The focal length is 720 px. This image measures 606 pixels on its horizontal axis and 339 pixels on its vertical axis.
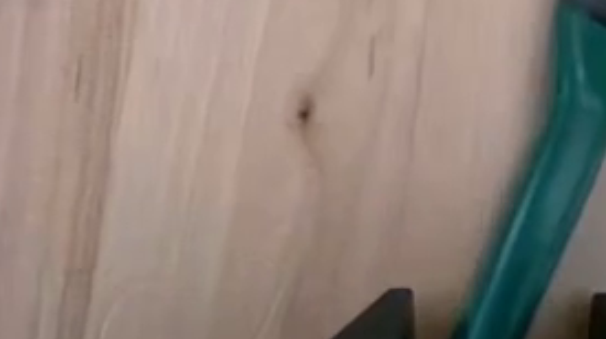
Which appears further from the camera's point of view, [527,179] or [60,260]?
[60,260]

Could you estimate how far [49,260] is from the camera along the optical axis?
0.118 metres

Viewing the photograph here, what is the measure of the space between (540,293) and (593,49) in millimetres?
36

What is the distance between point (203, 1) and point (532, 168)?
6.0 centimetres

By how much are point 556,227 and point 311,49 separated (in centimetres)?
4.9

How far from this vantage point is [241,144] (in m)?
0.117

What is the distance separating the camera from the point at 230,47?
4.72 inches

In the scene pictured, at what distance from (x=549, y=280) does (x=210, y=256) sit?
0.170 ft

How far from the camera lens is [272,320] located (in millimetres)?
111

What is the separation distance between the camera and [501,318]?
0.095 metres

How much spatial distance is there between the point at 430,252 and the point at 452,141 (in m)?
0.018

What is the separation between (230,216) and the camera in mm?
115

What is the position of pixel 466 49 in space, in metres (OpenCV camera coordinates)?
(0.026, -0.019, 0.114)

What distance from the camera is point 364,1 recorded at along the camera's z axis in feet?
0.386

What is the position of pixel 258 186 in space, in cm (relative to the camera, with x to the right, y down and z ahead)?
(-0.6, 0.3, 11.5)

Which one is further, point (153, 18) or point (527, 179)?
point (153, 18)

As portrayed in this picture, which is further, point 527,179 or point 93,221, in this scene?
point 93,221

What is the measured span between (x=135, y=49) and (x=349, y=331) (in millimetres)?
61

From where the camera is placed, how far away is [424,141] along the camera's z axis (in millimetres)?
112

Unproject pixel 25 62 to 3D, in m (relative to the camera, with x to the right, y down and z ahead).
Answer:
(-0.043, -0.017, 0.125)

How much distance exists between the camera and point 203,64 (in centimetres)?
12.0
